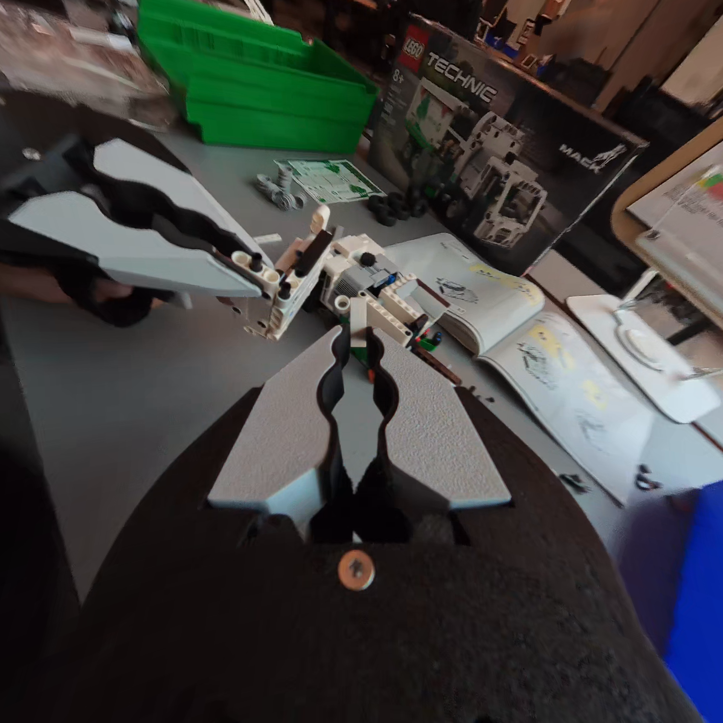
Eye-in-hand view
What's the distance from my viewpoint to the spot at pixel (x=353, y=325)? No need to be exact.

~15 cm.

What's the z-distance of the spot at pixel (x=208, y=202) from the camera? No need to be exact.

~15 cm.

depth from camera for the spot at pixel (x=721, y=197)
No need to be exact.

~34 cm.

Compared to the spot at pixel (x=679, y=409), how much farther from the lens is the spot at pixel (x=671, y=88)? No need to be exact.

~344 cm.

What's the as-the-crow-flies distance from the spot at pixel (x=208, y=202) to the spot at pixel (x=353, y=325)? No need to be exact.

~9 cm.

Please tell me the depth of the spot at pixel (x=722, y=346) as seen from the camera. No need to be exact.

~246 cm.

